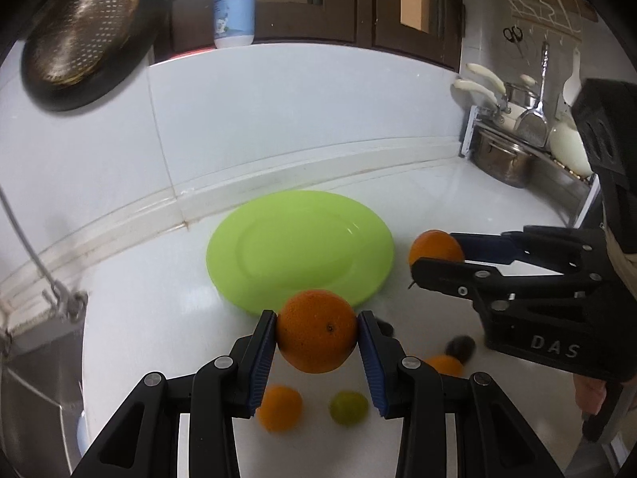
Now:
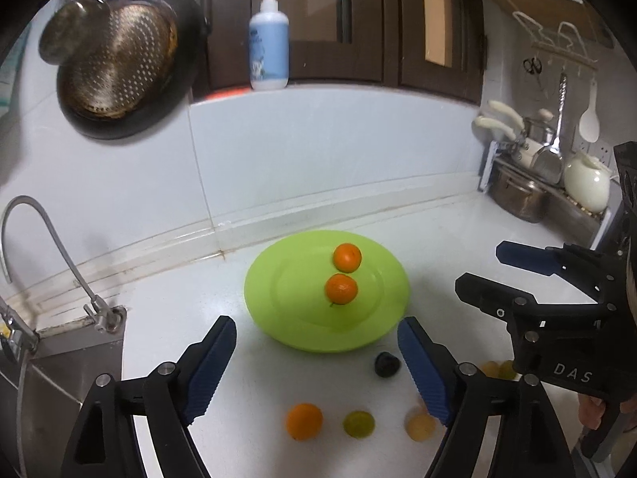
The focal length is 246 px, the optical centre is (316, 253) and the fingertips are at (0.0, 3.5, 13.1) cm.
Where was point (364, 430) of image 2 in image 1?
[355, 416]
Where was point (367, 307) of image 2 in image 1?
[348, 271]
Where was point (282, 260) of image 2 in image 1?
[251, 227]
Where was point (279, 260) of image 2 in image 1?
[248, 227]
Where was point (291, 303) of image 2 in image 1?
[264, 272]
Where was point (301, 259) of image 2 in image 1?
[273, 225]
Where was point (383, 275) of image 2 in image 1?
[364, 236]
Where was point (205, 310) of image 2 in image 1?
[171, 287]
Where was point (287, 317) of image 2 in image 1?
[260, 287]
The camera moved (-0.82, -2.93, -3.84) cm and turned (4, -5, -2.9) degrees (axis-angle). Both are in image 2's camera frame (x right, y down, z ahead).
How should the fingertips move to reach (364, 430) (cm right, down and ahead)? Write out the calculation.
Match in image 1: (355, 416)
Lens distortion: too large to triangulate
Depth by eye ≈ 17.5 cm
Right of the camera ≈ 4.2 cm
Down from the camera ≈ 15.8 cm
Offset = (right, down, depth) - fingertips = (4.2, 15.8, 17.5) - (0.0, 3.5, 13.1) = (4.2, 12.3, 4.4) cm
Would the fingertips close on that exact spot? no
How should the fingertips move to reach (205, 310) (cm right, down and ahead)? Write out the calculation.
Match in image 1: (171, 287)
Lens distortion: too large to triangulate
Depth by eye ≈ 30.6 cm
Right of the camera ≈ -15.2 cm
Down from the camera ≈ 7.7 cm
Offset = (right, down, depth) - fingertips = (-15.2, 7.7, 30.6) - (0.0, 3.5, 13.1) = (-15.2, 4.2, 17.5) cm
Would the fingertips close on that exact spot? no
